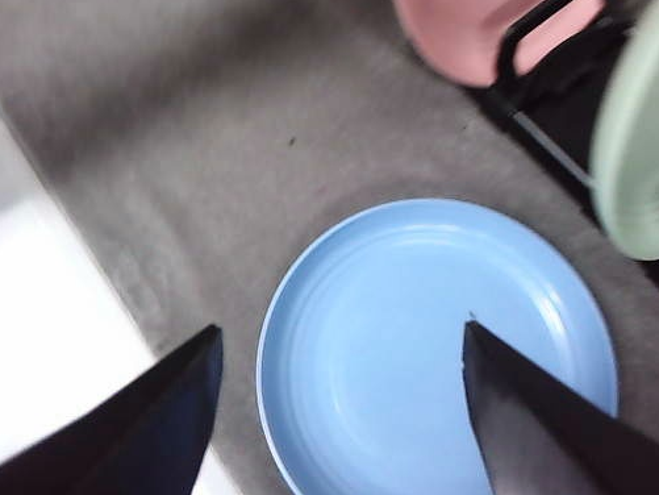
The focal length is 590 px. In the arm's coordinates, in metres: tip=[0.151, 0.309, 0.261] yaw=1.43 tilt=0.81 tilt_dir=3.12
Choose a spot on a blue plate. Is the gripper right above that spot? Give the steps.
Blue plate: pixel (362, 403)
Going straight down, the gripper lands at: (387, 426)
Offset right in the image ≈ -0.014 m
Offset up in the image ≈ 0.012 m
Image right, in the arm's axes = (cos(yaw), sin(yaw)) = (cos(1.43), sin(1.43)) = (0.140, 0.990)
Image up, in the arm's axes = (-sin(yaw), cos(yaw)) = (-0.990, 0.140)
Move = offset right · image right + offset up · image up = -0.014 · (0.140, 0.990) + 0.012 · (-0.990, 0.140) = (-0.014, -0.012) m
New position = tip + move = (0.151, 0.309) + (-0.014, -0.012) = (0.137, 0.297) m
Distance to move = √((-0.014)² + (-0.012)²) = 0.018 m
Lined up (within 0.02 m)? 0.018 < 0.02, so yes
